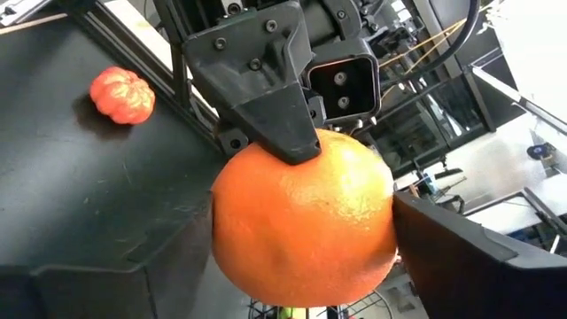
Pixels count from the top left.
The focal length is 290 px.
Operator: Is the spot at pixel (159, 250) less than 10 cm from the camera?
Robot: yes
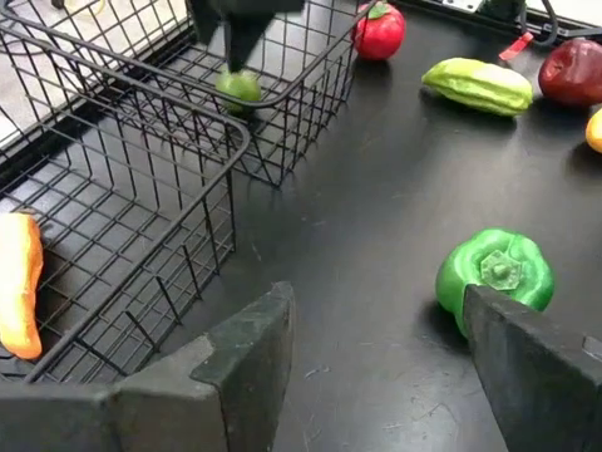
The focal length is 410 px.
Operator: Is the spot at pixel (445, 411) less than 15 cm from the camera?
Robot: no
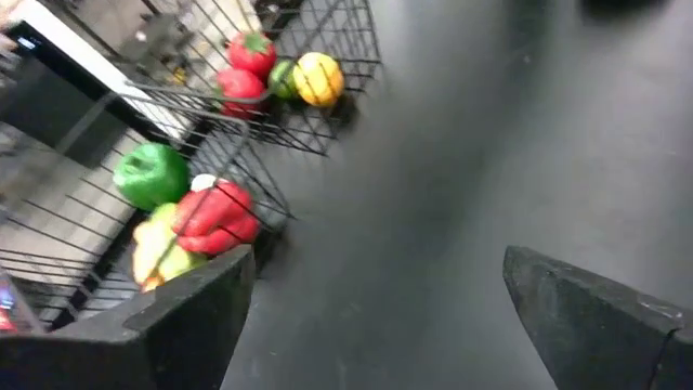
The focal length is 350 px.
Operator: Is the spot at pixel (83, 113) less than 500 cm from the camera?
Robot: yes
